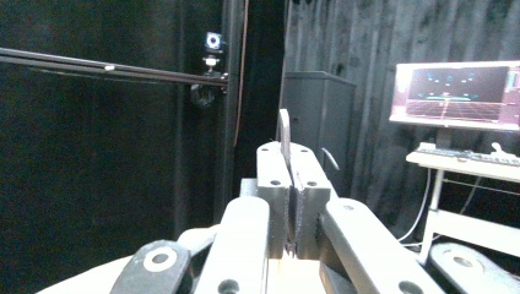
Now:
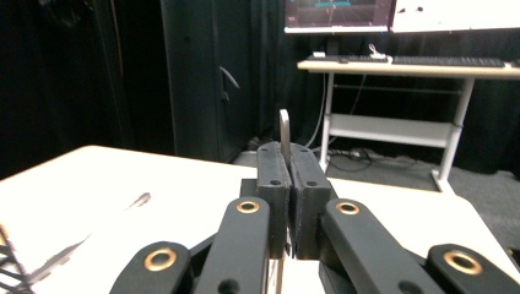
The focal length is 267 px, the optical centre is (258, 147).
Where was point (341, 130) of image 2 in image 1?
[447, 228]
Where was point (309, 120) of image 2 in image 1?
[407, 209]
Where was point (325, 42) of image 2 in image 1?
[435, 133]
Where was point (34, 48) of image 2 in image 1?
[178, 119]
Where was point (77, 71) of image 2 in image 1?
[202, 138]
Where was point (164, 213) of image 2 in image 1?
out of view
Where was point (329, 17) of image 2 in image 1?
[442, 110]
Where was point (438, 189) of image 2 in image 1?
out of view
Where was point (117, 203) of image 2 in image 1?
out of view
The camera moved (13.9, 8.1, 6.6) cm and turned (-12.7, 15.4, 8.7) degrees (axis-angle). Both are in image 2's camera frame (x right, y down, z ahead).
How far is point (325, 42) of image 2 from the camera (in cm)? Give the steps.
Match in image 1: (435, 133)
Lens distortion: small
Without the rotation = (435, 133) rotated by (12.7, -15.4, -8.7) degrees = (343, 58)
Shift in x = 343 − 325 = 18 px
Pixels from centre = 343 − 258 = 85 px
Depth = (focal length × move right − pixels from centre × move ahead) ÷ shift = (267 × 13.9 − 85 × 6.6) ÷ 18 = (3711.3 − 561) ÷ 18 = 3150.3 ÷ 18 = 175.0 cm
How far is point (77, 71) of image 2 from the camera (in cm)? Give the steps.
Match in image 1: (202, 138)
Lens distortion: small
Without the rotation = (202, 138) rotated by (12.7, -15.4, -8.7) degrees = (112, 89)
Shift in x = 112 − 77 = 35 px
Pixels from centre = 112 − 258 = -146 px
Depth = (focal length × move right − pixels from centre × move ahead) ÷ shift = (267 × 13.9 − (-146) × 6.6) ÷ 35 = (3711.3 − (-963.6)) ÷ 35 = 4674.9 ÷ 35 = 133.6 cm
